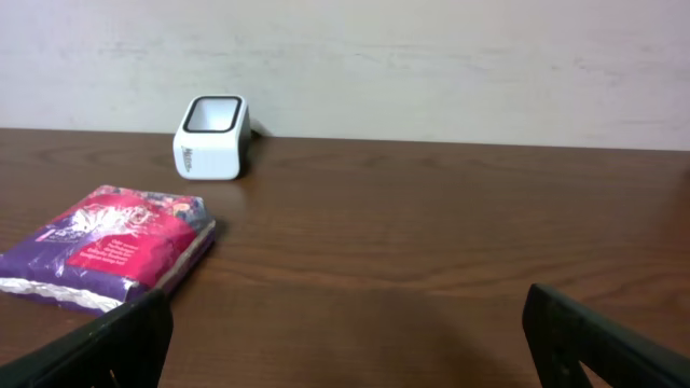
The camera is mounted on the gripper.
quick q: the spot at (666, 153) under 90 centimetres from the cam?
Yep.
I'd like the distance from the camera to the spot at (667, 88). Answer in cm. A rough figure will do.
53 centimetres.
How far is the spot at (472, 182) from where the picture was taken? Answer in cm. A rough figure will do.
48 centimetres.
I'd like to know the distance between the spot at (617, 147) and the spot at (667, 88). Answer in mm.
104 millimetres.
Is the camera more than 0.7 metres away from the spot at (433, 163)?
Nope.
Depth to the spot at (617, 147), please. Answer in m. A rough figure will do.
0.59 metres.
